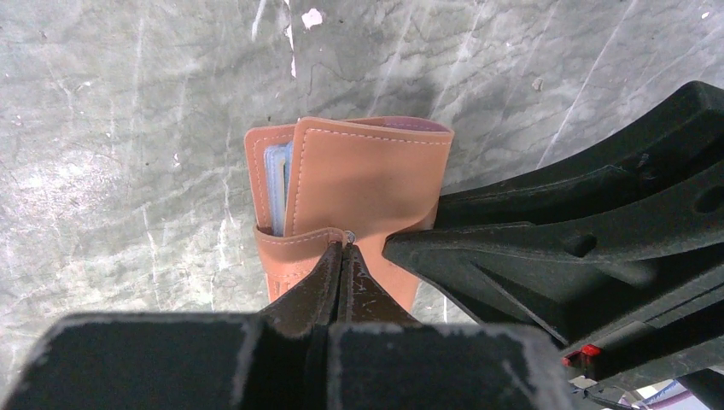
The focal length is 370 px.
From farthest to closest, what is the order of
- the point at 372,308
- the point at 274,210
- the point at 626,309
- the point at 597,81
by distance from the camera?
the point at 597,81 > the point at 274,210 > the point at 626,309 > the point at 372,308

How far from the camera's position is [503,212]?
0.517ft

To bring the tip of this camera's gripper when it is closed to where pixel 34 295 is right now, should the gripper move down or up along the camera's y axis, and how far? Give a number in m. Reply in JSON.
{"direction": "down", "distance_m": 0.020}

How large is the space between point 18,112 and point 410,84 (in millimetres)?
141

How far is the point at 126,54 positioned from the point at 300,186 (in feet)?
0.239

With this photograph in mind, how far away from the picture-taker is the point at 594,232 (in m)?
0.111

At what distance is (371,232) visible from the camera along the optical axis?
0.156 metres

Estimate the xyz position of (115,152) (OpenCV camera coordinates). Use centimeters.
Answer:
(-9.1, -2.0, 13.6)

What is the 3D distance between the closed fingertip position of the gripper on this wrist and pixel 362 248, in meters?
0.013

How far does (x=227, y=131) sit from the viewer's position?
0.473ft

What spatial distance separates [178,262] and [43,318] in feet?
0.201

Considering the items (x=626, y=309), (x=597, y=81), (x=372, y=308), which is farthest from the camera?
(x=597, y=81)

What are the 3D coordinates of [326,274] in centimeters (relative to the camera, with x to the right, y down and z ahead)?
(-1.0, 1.9, 10.6)

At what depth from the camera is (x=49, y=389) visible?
30 millimetres

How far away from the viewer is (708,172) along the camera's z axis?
0.308 ft

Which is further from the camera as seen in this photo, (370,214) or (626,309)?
(370,214)

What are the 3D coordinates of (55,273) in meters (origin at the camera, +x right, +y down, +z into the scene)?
(-0.127, 0.028, 0.151)

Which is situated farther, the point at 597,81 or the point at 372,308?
the point at 597,81

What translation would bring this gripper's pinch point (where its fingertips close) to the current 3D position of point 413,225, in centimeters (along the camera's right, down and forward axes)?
(2.9, -0.9, 1.1)

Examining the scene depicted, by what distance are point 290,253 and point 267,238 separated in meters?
0.011

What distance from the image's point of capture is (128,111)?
13.1 centimetres

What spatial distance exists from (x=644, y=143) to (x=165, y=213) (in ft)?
0.596

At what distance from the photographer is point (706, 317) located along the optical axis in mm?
110

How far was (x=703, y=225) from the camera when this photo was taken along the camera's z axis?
3.46 inches

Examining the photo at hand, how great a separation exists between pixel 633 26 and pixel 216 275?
0.235 meters

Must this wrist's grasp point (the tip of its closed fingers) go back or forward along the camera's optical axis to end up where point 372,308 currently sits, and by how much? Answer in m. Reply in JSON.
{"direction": "back", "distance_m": 0.067}

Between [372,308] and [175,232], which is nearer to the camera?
[372,308]
